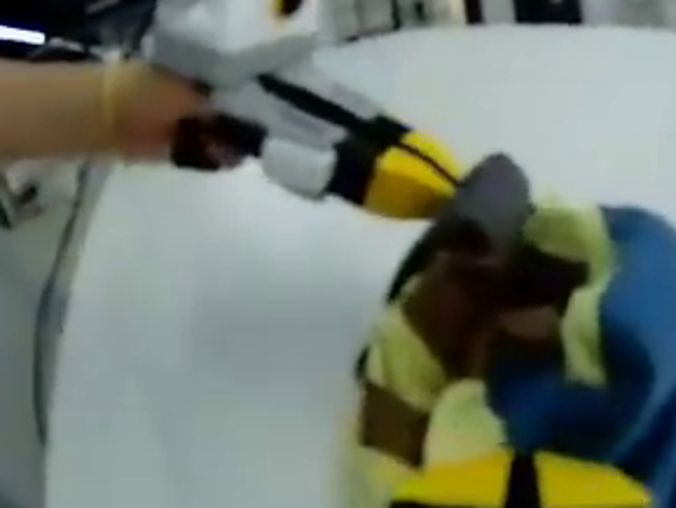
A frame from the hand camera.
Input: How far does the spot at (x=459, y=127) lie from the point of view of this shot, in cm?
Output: 52.8
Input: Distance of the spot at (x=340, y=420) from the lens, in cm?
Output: 21.3
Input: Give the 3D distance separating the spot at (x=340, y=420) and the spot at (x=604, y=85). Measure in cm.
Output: 57.5
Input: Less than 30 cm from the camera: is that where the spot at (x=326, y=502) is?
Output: Yep.
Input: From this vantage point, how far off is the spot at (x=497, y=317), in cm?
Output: 14.5
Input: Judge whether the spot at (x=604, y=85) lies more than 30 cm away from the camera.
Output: Yep.
